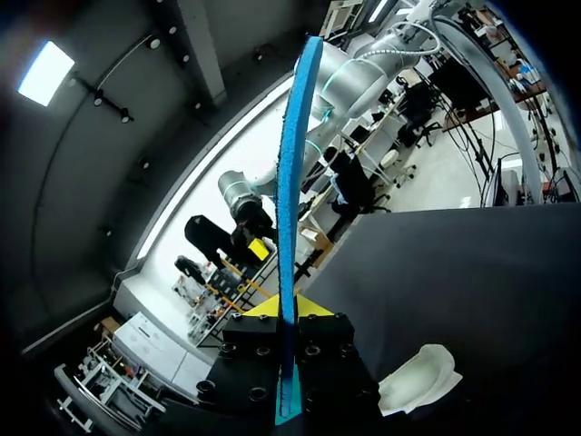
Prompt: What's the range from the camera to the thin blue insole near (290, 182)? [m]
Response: About 0.07 metres from the camera.

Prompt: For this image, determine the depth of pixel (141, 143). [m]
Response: It's about 2.07 metres away.

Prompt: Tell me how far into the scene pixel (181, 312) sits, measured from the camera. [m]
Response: I'd estimate 3.06 metres.

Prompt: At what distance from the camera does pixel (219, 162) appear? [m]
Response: Close to 3.14 metres.

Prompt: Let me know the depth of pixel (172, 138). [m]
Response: Approximately 2.62 metres.

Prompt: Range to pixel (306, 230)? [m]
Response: It's about 3.09 metres away.

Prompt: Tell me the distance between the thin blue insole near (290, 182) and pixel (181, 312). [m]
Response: 4.07 metres

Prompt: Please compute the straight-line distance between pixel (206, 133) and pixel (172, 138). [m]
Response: Estimated: 0.64 metres.

